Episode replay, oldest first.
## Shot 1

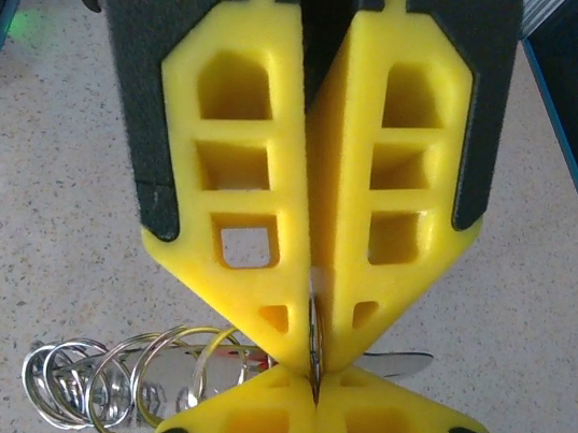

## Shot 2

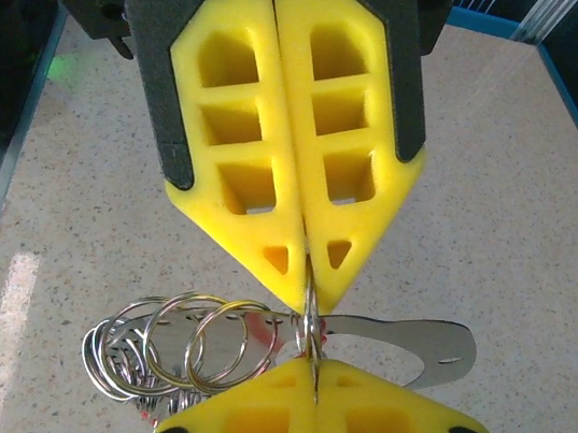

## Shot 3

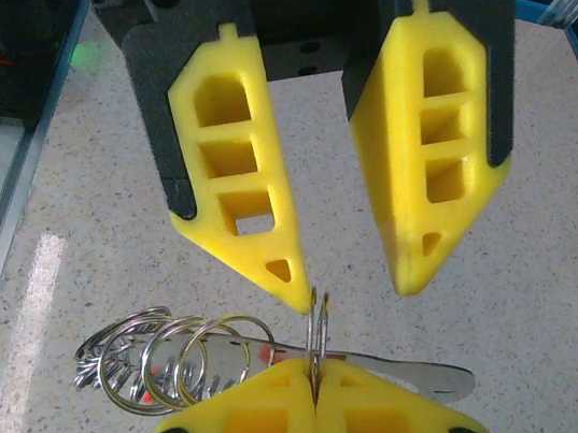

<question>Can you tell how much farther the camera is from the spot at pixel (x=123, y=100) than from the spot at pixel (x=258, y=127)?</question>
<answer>339 millimeters</answer>
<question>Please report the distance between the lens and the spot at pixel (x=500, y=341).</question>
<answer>385 millimeters</answer>
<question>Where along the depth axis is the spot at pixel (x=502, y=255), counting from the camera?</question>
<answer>435 millimeters</answer>
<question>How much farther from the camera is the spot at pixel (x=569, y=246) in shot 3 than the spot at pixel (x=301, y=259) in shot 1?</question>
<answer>394 millimeters</answer>
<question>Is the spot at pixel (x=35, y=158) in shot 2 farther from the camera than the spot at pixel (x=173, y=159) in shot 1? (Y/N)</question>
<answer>Y</answer>
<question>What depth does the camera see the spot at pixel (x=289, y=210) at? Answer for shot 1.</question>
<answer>65 millimeters</answer>
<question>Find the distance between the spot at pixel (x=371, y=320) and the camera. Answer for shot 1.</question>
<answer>74 millimeters</answer>
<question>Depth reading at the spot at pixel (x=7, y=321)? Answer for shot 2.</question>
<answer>305 millimeters</answer>
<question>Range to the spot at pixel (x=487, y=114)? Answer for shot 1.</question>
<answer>64 millimeters</answer>
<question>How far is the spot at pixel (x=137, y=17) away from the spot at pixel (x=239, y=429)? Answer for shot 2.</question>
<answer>75 millimeters</answer>
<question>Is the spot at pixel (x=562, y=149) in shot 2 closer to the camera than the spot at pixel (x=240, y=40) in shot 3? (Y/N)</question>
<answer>N</answer>
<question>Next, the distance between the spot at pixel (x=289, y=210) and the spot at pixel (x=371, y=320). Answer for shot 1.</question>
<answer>26 millimeters</answer>
